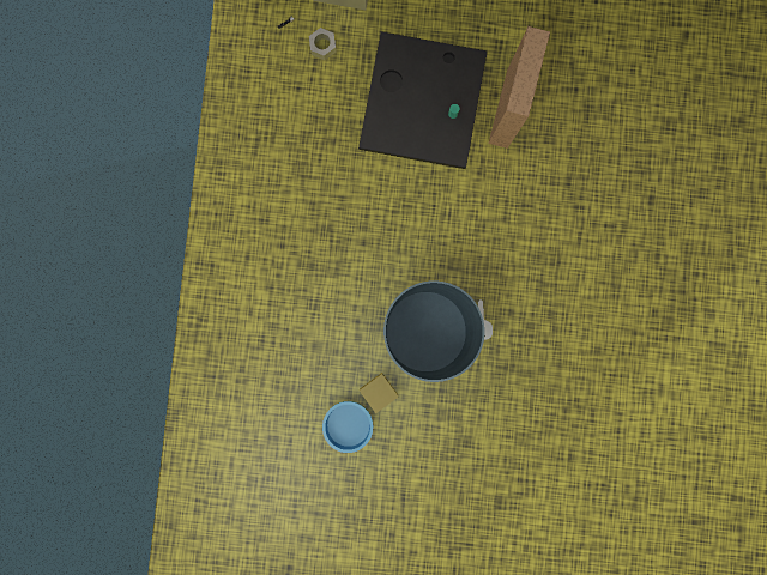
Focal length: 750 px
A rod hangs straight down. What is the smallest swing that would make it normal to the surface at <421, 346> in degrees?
0
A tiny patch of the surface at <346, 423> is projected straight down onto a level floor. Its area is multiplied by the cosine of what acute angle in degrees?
0
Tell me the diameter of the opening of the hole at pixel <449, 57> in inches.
0.6
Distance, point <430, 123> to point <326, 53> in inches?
6.3
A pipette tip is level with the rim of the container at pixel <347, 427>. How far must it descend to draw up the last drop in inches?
0.9
